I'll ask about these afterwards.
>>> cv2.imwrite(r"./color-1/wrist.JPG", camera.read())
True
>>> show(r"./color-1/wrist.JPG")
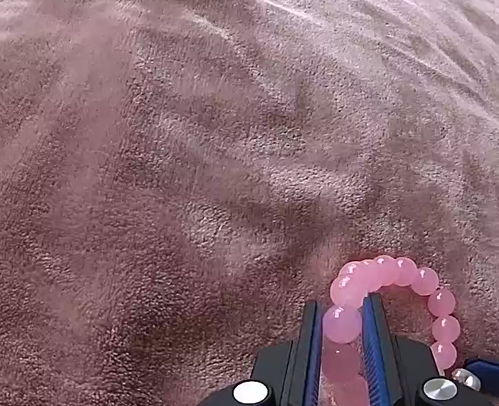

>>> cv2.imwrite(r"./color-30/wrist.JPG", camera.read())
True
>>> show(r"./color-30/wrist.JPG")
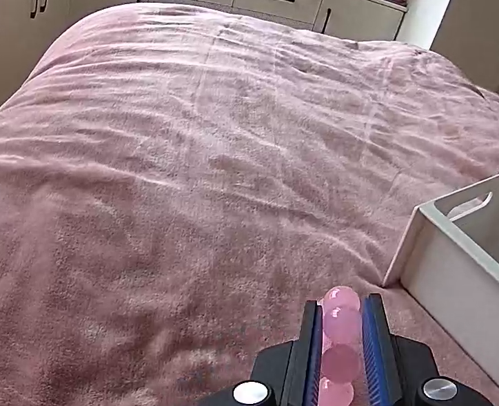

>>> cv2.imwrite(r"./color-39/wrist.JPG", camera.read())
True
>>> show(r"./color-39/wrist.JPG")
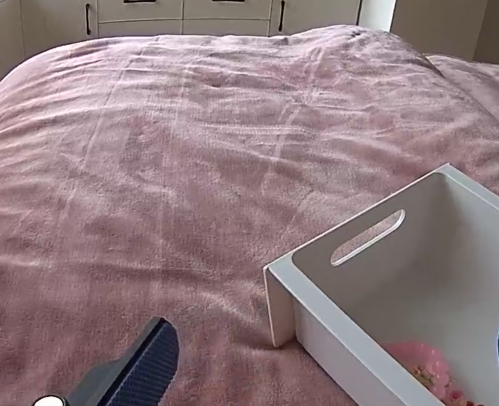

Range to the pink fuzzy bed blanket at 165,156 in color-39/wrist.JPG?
49 cm
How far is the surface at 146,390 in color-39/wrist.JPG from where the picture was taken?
10 cm
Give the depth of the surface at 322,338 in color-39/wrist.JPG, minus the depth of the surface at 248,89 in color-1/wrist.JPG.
8 cm
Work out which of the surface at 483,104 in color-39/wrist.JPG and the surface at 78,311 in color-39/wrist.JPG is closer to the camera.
The surface at 78,311 in color-39/wrist.JPG
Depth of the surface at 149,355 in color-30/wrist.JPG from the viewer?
27 cm
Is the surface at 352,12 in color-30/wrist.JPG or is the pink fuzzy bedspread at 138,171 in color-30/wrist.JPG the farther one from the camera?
The surface at 352,12 in color-30/wrist.JPG
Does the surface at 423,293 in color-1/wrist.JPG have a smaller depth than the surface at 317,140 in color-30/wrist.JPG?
Yes
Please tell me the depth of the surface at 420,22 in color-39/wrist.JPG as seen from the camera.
133 cm
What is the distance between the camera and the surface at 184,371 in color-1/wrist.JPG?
12 cm
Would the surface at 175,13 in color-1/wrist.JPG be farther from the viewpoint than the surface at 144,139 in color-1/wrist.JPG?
Yes
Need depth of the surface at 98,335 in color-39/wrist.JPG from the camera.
31 cm
